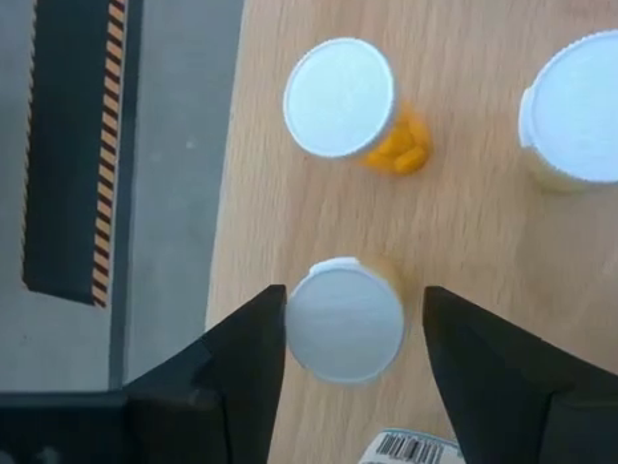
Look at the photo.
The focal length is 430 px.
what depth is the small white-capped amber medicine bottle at 9.7cm.
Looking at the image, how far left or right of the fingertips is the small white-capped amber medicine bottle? Left by 0.4cm.
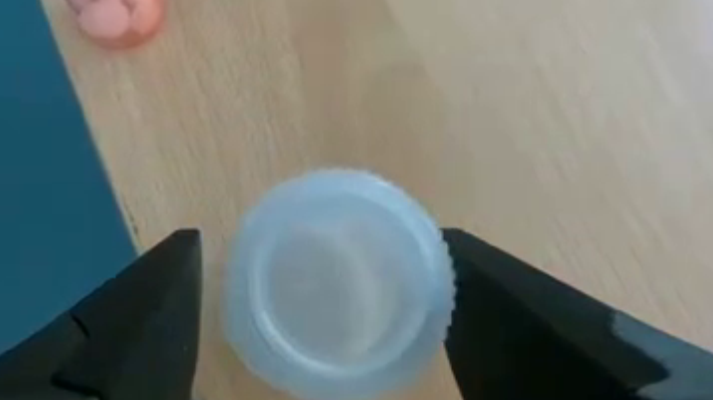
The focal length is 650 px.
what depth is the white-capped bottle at 9.2cm.
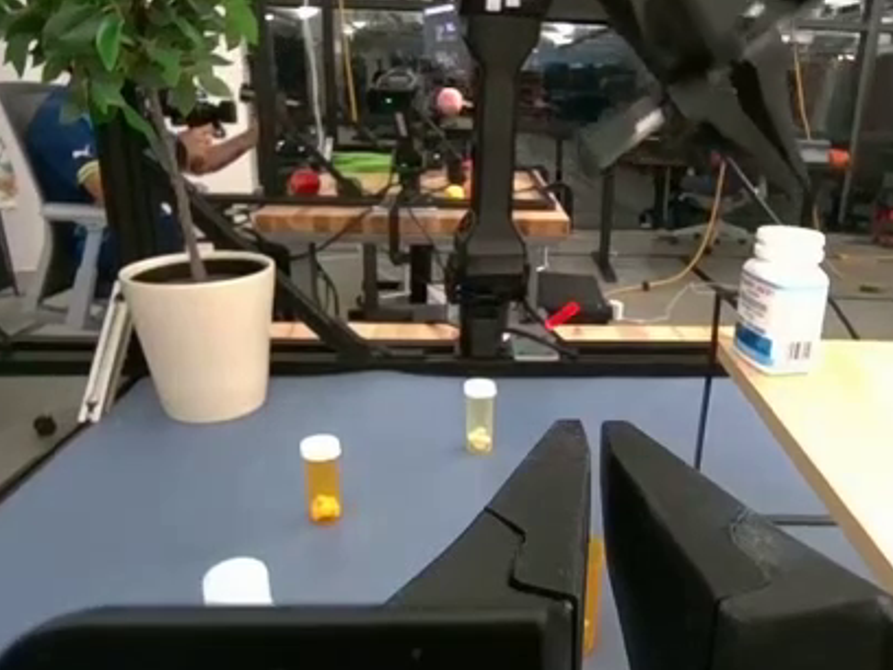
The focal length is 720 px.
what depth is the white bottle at 41.3cm.
